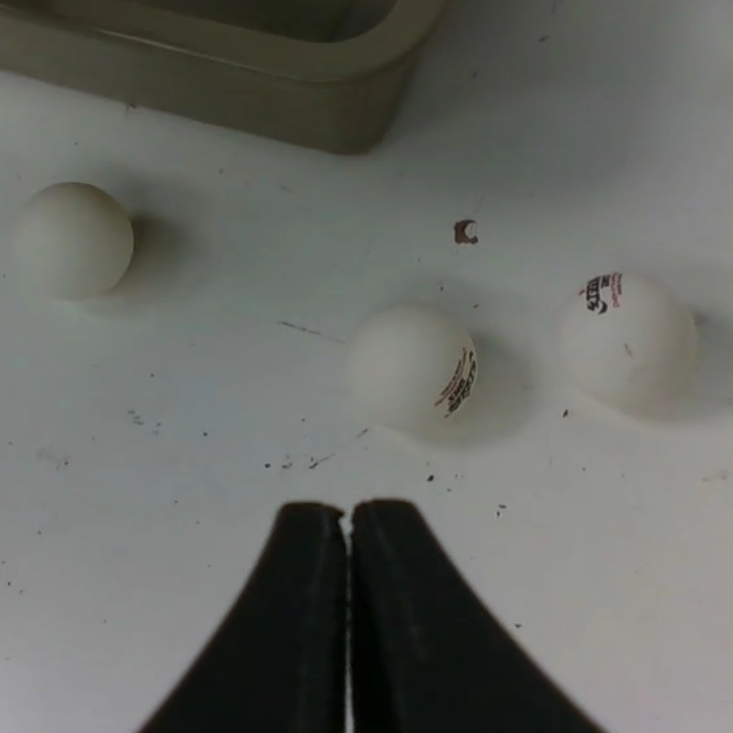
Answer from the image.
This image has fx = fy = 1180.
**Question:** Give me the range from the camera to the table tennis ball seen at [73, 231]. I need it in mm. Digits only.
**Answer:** 382

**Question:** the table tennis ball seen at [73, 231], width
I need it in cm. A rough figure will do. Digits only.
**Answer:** 4

